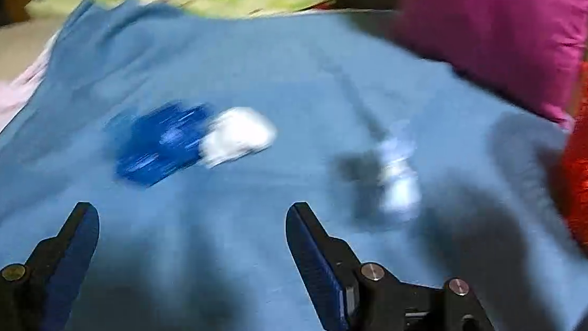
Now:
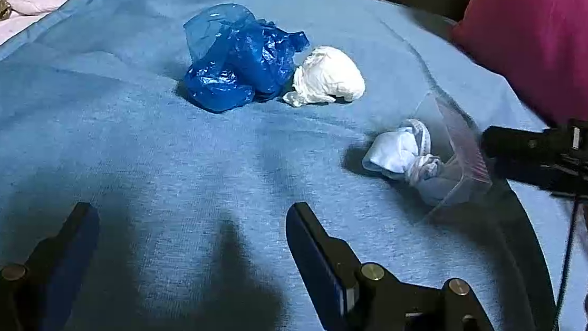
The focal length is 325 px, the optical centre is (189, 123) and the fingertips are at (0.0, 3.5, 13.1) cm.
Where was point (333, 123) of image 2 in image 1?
[246, 173]
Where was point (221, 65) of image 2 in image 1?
[144, 149]
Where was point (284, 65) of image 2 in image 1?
[190, 139]
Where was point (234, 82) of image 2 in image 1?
[157, 160]
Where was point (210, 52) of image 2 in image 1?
[132, 142]
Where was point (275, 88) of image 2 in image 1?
[192, 156]
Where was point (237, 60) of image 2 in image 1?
[154, 143]
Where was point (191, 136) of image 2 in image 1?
[131, 210]
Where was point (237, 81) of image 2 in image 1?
[160, 158]
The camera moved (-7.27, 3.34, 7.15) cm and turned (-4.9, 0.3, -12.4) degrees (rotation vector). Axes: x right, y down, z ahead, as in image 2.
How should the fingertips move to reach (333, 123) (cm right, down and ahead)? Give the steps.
In image 1: (246, 173)
Lens distortion: too large to triangulate
Depth ≈ 24.7 cm
Right of the camera ≈ 11.7 cm
Down from the camera ≈ 0.0 cm
Offset = (right, down, depth) - fingertips = (11.7, 0.0, 24.7) - (0.0, 3.5, 13.1) = (11.7, -3.5, 11.6) cm
Between the fingers? no
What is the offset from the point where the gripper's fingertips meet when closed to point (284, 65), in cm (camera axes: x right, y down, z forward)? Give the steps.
In image 1: (190, 139)
Lens distortion: small
Corrected for the turn = (190, 139) rotated by (4.9, -0.3, 12.4) degrees = (188, 111)
Disparity in x = 188 - 284 = -96 px
Pixels from centre = 188 - 189 = -1 px
Depth = (focal length · move right - pixels from centre · move ahead) / disparity = (325 · (-7.27) - (-1) · 7.15) / (-96) = (-2362.75 - (-7.15)) / (-96) = -2355.6 / (-96) = 24.5 cm
Right of the camera ≈ 7.4 cm
Down from the camera ≈ -4.6 cm
Offset = (right, down, depth) - fingertips = (7.4, -4.6, 24.5) - (0.0, 3.5, 13.1) = (7.4, -8.1, 11.4) cm
Between the fingers? no
